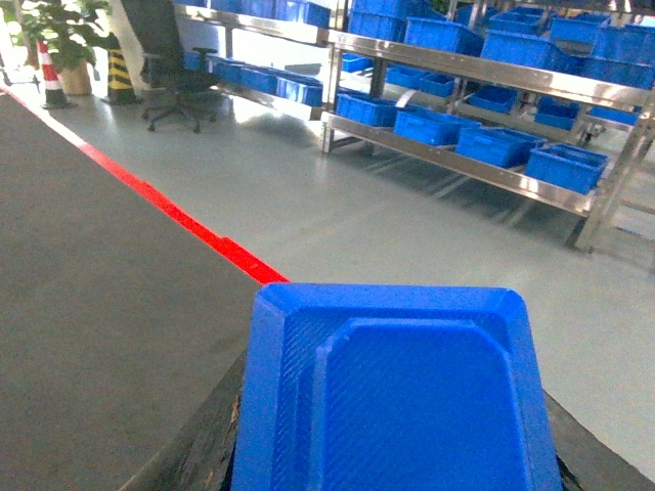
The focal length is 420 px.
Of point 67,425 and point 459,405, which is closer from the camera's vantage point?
point 459,405

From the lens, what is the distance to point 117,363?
42.6 cm

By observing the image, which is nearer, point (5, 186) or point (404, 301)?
point (404, 301)

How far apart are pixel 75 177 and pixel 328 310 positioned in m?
0.898

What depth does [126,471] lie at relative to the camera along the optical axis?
335 mm

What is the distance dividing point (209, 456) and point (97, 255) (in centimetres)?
62.0

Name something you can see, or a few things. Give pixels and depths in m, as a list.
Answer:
- belt (93, 266): 0.564 m

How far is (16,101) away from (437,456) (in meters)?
1.440

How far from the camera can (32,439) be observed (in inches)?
13.71

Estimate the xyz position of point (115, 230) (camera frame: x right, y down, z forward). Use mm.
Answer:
(-349, -39, 648)

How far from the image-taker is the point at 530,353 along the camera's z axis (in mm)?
70

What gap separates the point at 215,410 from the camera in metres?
0.067

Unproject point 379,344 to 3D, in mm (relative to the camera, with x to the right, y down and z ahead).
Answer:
(7, 14, 65)

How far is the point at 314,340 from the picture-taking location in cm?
6.5

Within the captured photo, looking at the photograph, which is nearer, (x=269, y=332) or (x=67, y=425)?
(x=269, y=332)

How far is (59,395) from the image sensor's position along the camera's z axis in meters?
0.386

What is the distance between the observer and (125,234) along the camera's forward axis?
25.28 inches
